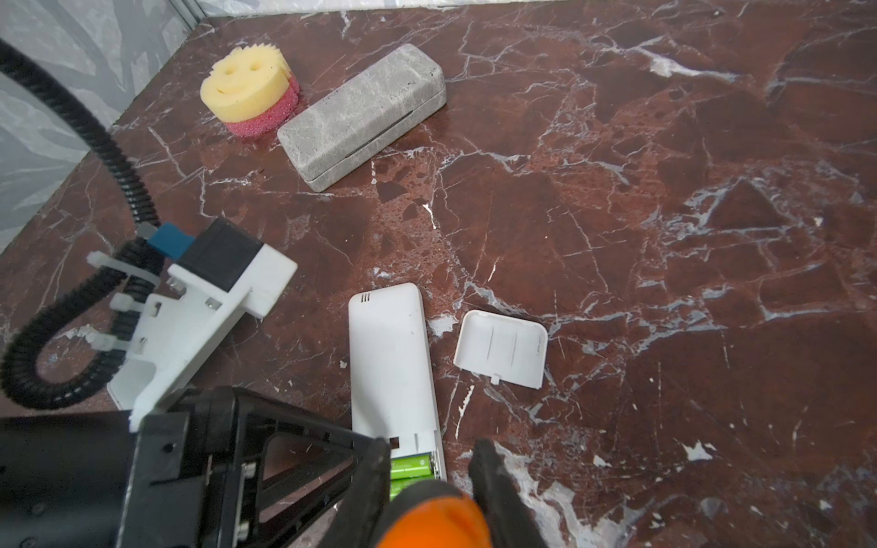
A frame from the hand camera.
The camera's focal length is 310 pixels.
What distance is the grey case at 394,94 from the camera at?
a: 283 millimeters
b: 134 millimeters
a
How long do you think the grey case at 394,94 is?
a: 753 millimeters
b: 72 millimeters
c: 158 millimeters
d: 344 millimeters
c
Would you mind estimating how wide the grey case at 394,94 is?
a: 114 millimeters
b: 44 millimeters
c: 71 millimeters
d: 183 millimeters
c
